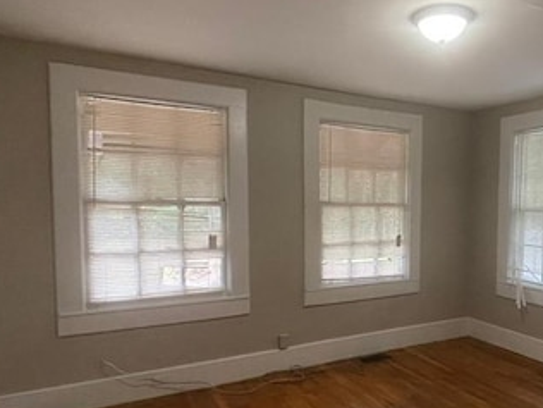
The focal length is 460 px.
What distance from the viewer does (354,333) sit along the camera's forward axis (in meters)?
3.96

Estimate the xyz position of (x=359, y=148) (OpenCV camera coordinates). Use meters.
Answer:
(0.81, -0.49, 4.03)

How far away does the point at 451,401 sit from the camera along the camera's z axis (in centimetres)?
293

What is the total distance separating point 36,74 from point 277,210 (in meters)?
1.75

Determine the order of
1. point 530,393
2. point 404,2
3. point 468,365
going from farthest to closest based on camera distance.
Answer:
point 468,365
point 530,393
point 404,2

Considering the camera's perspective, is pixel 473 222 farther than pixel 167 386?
Yes

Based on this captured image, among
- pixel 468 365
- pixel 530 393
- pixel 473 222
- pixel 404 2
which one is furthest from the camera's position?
pixel 473 222

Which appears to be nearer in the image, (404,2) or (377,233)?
(404,2)

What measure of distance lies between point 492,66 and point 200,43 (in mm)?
1928

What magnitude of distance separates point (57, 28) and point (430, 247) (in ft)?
11.0

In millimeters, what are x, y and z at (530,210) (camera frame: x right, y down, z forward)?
(2327, 56, 3740)

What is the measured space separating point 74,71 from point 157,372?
6.73 ft

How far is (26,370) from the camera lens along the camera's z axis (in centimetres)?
314

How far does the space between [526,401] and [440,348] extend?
1220 millimetres

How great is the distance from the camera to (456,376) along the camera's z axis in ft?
11.0

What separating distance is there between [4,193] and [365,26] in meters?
2.33

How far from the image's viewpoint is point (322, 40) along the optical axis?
9.00 ft

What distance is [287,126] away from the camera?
3722 millimetres

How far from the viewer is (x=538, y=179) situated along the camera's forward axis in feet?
12.1

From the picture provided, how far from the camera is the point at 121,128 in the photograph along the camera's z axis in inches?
132

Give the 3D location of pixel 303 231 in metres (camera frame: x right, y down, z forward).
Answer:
(0.29, 0.23, 3.78)

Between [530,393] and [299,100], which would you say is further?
[299,100]

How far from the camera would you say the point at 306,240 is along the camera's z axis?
3792 mm
